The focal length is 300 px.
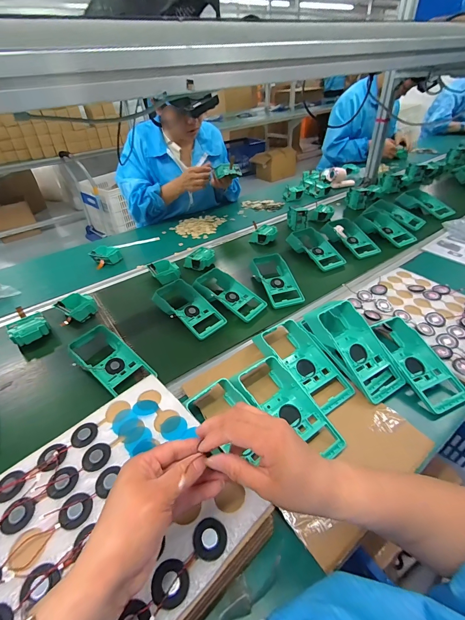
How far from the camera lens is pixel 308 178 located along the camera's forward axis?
142.8 centimetres

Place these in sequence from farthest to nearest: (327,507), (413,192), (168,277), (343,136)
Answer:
(343,136), (413,192), (168,277), (327,507)

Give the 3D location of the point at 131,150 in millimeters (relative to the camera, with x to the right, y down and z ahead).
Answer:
(-376, -595, 1083)

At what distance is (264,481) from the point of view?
0.847 ft

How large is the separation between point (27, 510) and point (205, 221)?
1018mm

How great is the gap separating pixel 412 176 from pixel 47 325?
5.344 ft

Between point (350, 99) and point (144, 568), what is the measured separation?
2067 mm

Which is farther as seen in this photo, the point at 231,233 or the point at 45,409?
the point at 231,233

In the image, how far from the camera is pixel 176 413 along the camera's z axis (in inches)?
16.20

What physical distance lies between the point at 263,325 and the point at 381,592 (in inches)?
18.37

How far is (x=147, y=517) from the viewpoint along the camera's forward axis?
0.22 m

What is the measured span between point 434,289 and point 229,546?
0.71 m

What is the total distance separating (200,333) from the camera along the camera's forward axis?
0.65 m

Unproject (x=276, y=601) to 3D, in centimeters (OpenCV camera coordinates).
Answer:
(4.8, 32.3, 33.9)

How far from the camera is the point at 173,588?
0.909ft

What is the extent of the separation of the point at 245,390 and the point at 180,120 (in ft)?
3.19

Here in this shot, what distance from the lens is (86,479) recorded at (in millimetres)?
348

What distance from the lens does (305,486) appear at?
0.26 m

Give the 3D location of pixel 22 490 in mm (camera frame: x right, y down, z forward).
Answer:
(-243, 209, 341)

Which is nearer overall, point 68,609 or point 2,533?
point 68,609

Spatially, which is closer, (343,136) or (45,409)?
(45,409)

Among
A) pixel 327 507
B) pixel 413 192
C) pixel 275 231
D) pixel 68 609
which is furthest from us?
pixel 413 192

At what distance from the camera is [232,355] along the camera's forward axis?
0.59 meters
